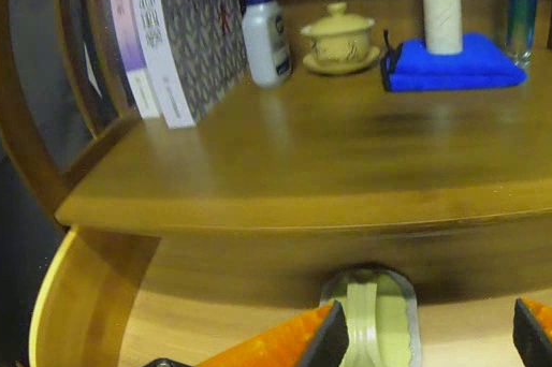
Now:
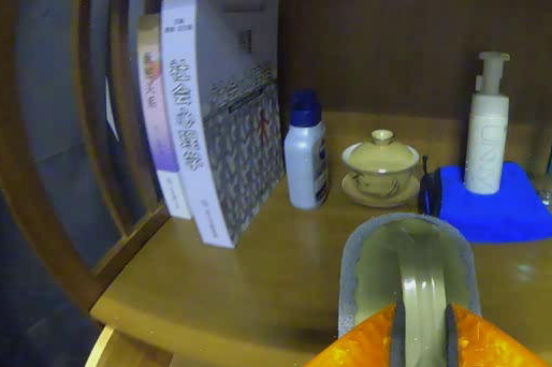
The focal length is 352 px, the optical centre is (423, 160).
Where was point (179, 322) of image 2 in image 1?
[138, 195]
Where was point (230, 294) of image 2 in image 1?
[189, 162]
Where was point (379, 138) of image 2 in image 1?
[334, 10]
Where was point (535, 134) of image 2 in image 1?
[494, 6]
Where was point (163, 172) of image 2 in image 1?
[132, 72]
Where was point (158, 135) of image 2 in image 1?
[126, 38]
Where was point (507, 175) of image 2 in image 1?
[470, 39]
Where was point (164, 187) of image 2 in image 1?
[134, 88]
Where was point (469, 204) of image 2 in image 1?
[430, 58]
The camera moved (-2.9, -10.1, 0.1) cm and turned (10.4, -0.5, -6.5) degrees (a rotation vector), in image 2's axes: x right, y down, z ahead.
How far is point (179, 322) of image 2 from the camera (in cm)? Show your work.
Match in image 1: (138, 195)
Lens distortion: too large to triangulate
Depth ≈ 19.1 cm
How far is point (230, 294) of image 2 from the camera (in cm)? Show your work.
Match in image 1: (189, 162)
Lens distortion: too large to triangulate
Depth ≈ 23.3 cm
